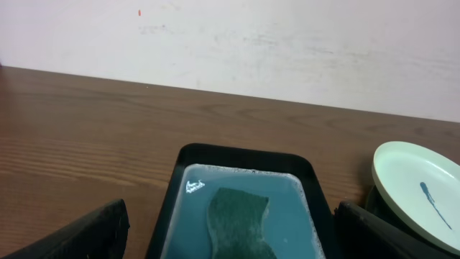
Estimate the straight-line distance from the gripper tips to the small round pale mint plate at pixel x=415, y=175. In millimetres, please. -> 398
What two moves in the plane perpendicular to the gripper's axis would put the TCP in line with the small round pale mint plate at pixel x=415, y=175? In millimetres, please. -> right 290 and down 153
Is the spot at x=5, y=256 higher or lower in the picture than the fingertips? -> lower
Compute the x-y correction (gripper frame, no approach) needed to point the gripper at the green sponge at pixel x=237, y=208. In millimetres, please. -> right 7 and down 129
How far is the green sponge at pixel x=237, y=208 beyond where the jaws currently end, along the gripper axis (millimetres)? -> 132
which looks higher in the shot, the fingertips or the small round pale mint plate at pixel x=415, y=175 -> the small round pale mint plate at pixel x=415, y=175
